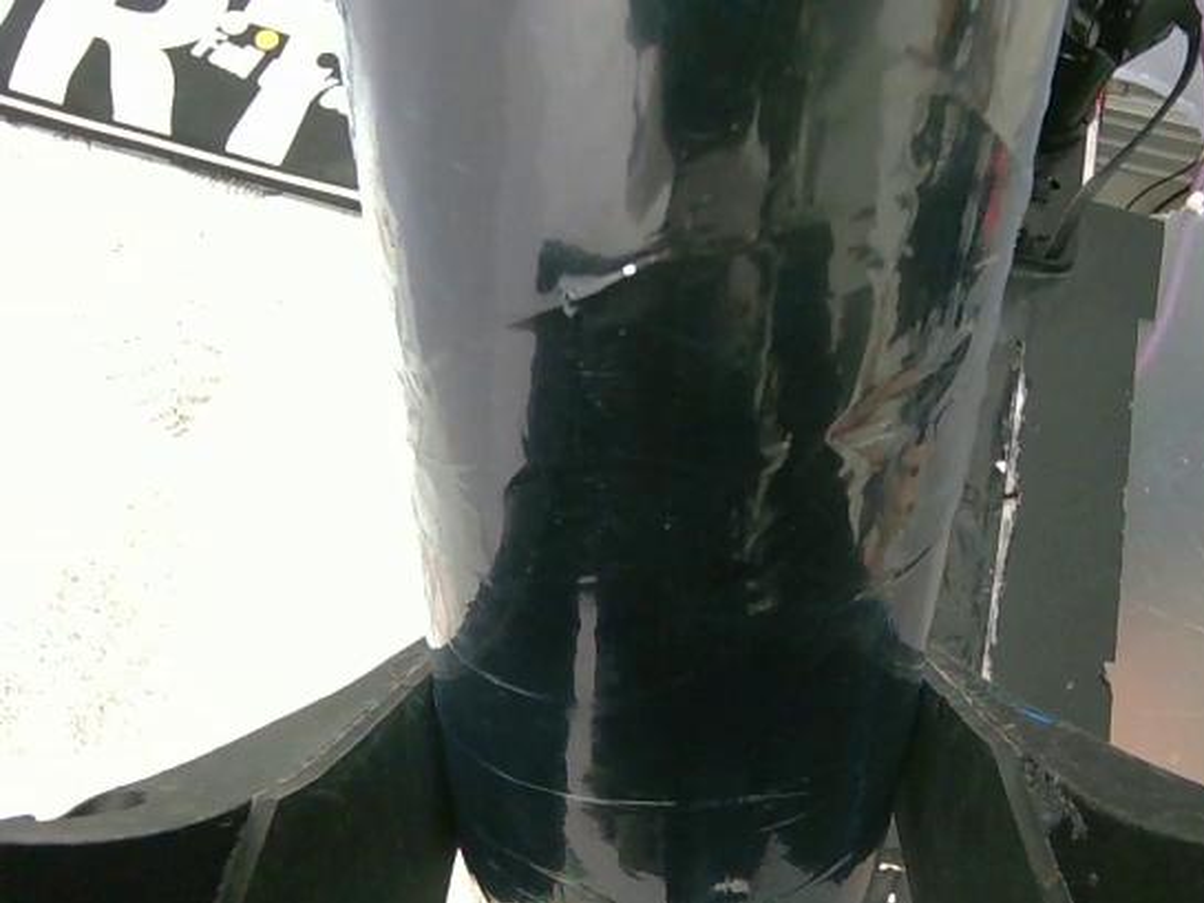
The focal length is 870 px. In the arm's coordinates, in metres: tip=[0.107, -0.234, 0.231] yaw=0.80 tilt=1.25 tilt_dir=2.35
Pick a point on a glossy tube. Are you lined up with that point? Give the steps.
Glossy tube: pixel (699, 237)
Spot straight below the gripper: (681, 642)
Gap right in the image ≈ -0.003 m
Gap up in the image ≈ 0.009 m
Image right, in the arm's axes = (cos(yaw), sin(yaw)) = (cos(0.80), sin(0.80)) = (0.697, 0.717)
Image up, in the arm's axes = (-sin(yaw), cos(yaw)) = (-0.717, 0.697)
Move = gap right · image right + gap up · image up = -0.003 · (0.697, 0.717) + 0.009 · (-0.717, 0.697) = (-0.009, 0.004) m
Goal = tip + move = (0.107, -0.234) + (-0.009, 0.004) = (0.098, -0.230) m
Length of the move = √((-0.009)² + 0.004²) = 0.010 m
Lined up (within 0.02 m)? 0.010 < 0.02, so yes
